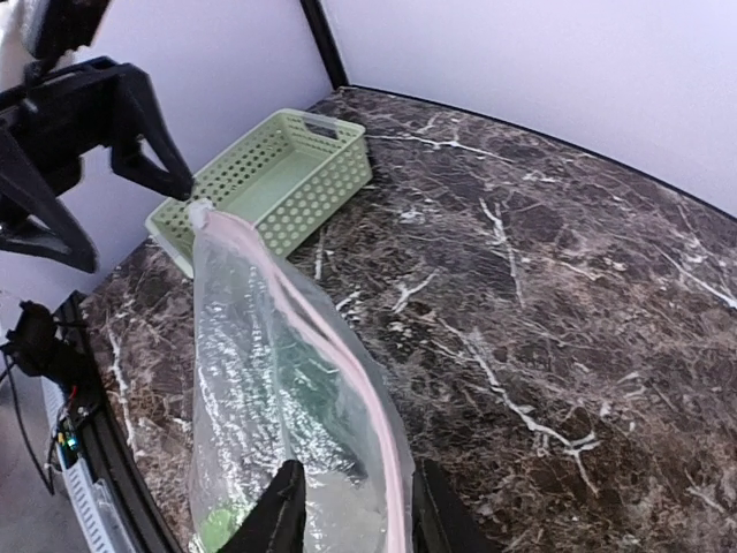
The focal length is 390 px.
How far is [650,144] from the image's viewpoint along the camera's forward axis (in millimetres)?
412

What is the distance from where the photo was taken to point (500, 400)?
0.329 meters

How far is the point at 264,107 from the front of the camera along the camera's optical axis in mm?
746

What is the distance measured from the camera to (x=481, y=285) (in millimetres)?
407

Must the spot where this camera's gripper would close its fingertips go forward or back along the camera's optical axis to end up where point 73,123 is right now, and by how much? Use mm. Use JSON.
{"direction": "forward", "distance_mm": 69}

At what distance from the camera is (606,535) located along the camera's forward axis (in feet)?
0.748

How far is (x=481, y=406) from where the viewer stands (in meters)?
0.331

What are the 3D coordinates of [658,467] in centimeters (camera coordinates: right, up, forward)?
(25.8, -16.3, 24.3)

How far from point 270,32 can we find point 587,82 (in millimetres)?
587

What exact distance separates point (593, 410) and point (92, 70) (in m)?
0.442

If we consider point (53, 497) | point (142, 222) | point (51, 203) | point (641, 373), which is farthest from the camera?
point (142, 222)

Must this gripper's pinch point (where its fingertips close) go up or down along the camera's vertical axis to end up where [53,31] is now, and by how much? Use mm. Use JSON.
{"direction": "up", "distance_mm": 159}

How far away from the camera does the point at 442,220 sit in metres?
0.478

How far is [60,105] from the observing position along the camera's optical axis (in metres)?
0.146

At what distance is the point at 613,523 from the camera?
23.1 centimetres

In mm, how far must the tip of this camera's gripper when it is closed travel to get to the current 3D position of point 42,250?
170

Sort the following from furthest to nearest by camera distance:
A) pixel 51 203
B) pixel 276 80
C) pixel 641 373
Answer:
pixel 276 80 > pixel 641 373 > pixel 51 203

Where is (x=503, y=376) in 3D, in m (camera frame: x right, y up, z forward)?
(0.135, -0.092, 0.342)

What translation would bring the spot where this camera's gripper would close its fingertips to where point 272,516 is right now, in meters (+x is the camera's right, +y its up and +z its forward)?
(-0.017, 0.004, -0.026)

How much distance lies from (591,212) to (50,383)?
2.755 ft

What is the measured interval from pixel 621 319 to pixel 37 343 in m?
0.695

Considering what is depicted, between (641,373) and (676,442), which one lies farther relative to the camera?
(641,373)

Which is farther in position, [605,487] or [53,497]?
[53,497]

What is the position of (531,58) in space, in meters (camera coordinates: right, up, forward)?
(0.249, 0.313, 0.469)

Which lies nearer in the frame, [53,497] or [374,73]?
[53,497]

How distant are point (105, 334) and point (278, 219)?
350 millimetres

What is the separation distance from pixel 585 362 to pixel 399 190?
32.9 centimetres
